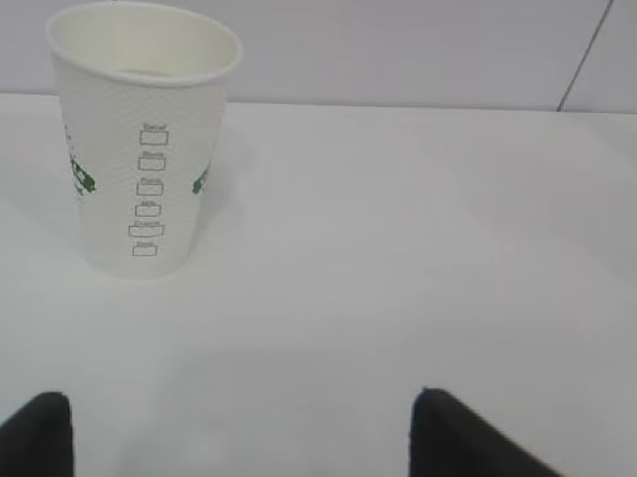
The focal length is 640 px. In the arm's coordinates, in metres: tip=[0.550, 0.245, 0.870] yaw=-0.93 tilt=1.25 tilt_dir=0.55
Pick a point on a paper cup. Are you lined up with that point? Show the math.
Paper cup: at (145, 138)
Going straight down, the gripper lands: below the image
Gap right in the image ~ -0.032 m
Gap up in the image ~ 0.174 m
Image right, in the arm's axes = (cos(yaw), sin(yaw)) = (cos(-0.93), sin(-0.93)) = (0.598, -0.802)
Image up, in the arm's axes = (-sin(yaw), cos(yaw)) = (0.802, 0.598)
Move = gap right * image right + gap up * image up = -0.032 * (0.598, -0.802) + 0.174 * (0.802, 0.598) = (0.120, 0.130) m
Goal = tip + move = (0.550, 0.245) + (0.120, 0.130) = (0.670, 0.375) m
Distance to move = sqrt(0.120**2 + 0.130**2) = 0.177 m
Lined up (within 0.02 m)? 0.177 >= 0.02, so no
